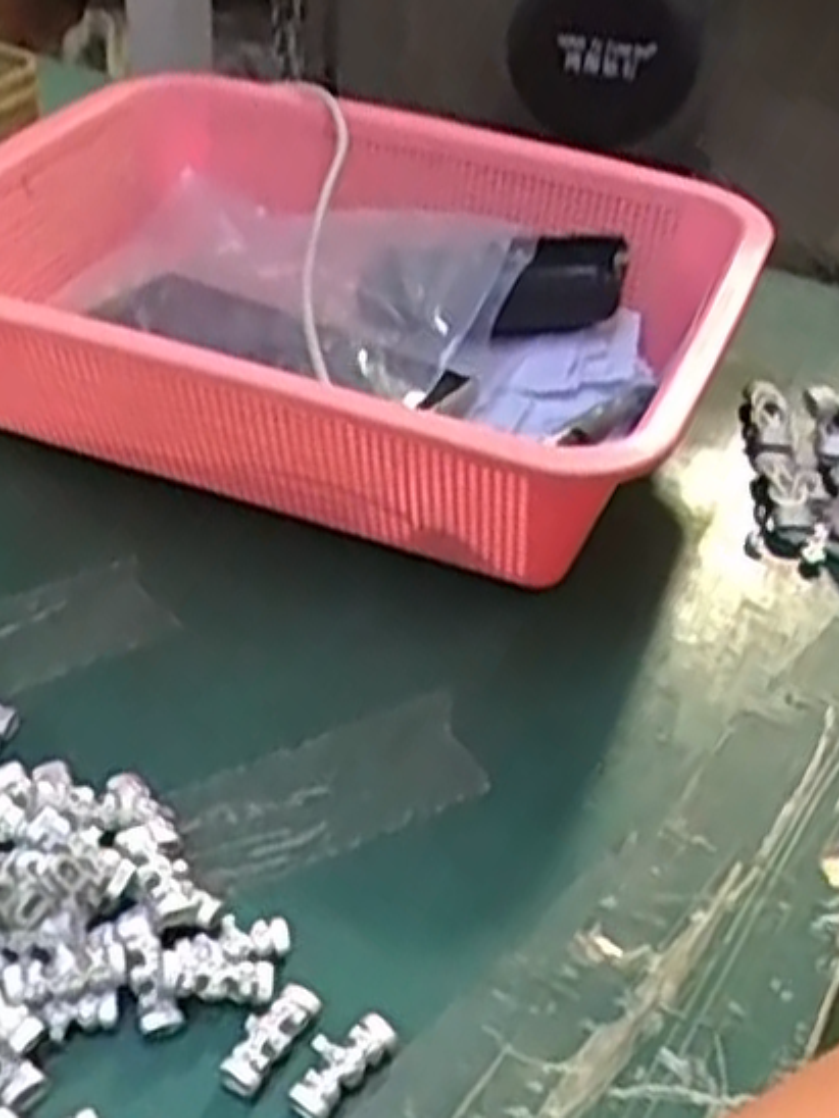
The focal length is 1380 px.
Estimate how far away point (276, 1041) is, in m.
0.34
